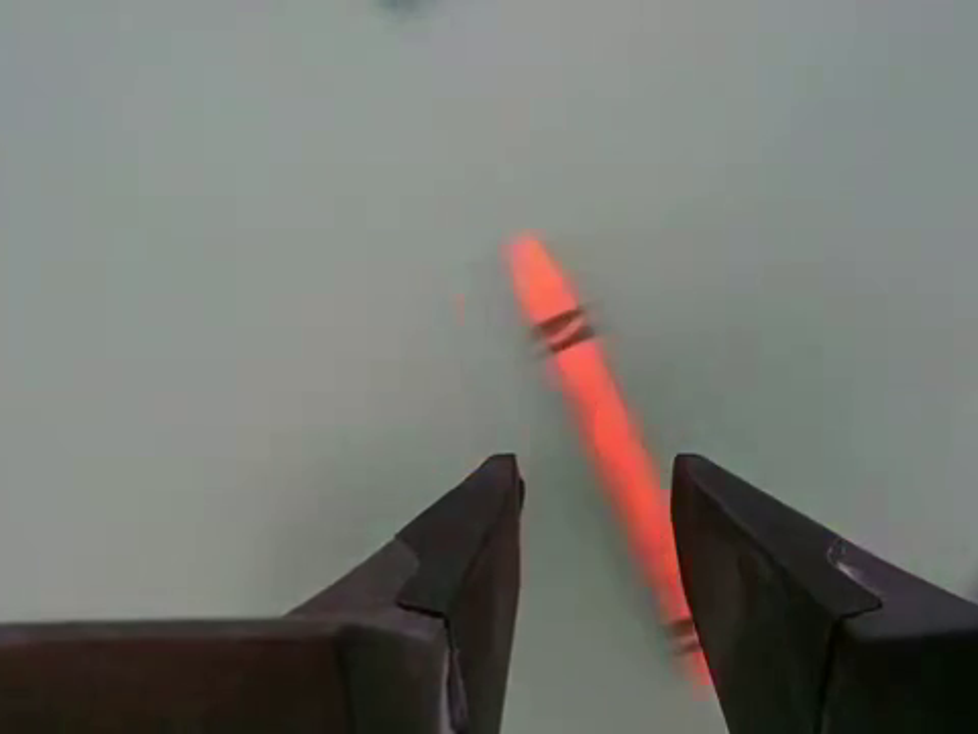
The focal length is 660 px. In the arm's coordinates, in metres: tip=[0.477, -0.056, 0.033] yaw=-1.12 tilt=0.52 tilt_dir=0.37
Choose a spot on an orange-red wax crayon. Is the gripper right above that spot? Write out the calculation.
Orange-red wax crayon: at (602, 439)
Where the gripper would land: (574, 488)
Offset right in the image ≈ 0.006 m
Offset up in the image ≈ 0.010 m
Image right, in the arm's axes = (cos(yaw), sin(yaw)) = (cos(-1.12), sin(-1.12)) = (0.436, -0.900)
Image up, in the arm's axes = (-sin(yaw), cos(yaw)) = (0.900, 0.436)
Move = offset right × image right + offset up × image up = 0.006 × (0.436, -0.900) + 0.010 × (0.900, 0.436) = (0.012, -0.001) m
Goal = tip + move = (0.477, -0.056) + (0.012, -0.001) = (0.489, -0.057) m
Length of the move = √(0.012² + (-0.001)²) = 0.012 m
Lined up (within 0.02 m)? 0.012 < 0.02, so yes
